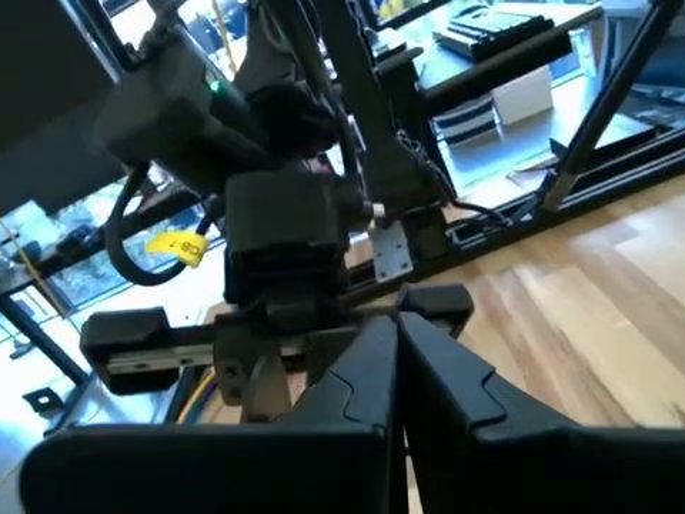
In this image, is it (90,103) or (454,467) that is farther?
(90,103)

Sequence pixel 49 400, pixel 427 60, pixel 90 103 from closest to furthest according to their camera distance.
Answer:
pixel 427 60, pixel 49 400, pixel 90 103

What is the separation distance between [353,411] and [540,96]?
3202 millimetres

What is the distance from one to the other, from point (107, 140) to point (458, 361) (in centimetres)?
20.8

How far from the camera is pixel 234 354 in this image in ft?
0.71

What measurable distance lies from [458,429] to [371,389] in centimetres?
1.4

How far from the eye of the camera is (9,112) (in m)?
2.91

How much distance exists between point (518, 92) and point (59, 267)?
105.23 inches

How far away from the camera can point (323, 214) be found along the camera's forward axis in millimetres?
203

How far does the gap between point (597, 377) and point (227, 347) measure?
12.00 inches

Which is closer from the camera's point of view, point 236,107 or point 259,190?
point 259,190

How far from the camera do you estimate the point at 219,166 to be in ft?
0.80

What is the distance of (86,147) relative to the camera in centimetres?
302.8

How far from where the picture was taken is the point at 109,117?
0.23 metres

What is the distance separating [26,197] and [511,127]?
3.24 m

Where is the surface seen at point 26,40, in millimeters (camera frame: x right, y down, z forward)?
(-1905, -1301, 2765)

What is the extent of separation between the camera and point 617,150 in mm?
582

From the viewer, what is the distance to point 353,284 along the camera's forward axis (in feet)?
2.09

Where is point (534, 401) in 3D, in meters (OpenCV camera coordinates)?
(0.027, 0.020, 0.063)

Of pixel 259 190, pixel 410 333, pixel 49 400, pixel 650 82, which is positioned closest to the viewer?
pixel 410 333

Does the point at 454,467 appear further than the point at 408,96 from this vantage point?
No

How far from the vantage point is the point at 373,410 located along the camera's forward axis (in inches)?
2.44

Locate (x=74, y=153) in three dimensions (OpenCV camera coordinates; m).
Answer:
(-1.770, -0.683, 3.037)
